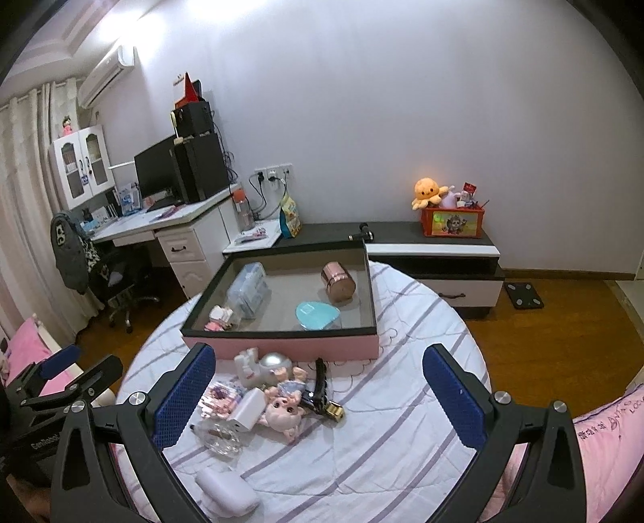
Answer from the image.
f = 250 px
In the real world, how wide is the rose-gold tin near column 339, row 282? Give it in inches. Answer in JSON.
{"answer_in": 1.7}

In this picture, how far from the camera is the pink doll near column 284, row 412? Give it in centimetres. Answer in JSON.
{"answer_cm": 23.3}

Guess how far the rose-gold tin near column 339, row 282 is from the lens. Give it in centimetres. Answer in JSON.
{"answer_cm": 38.7}

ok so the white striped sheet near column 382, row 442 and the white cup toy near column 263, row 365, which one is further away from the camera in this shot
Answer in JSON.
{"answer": "white cup toy"}

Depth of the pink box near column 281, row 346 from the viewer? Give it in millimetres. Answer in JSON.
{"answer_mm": 308}

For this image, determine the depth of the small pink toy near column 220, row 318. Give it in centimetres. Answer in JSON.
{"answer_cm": 37.5}

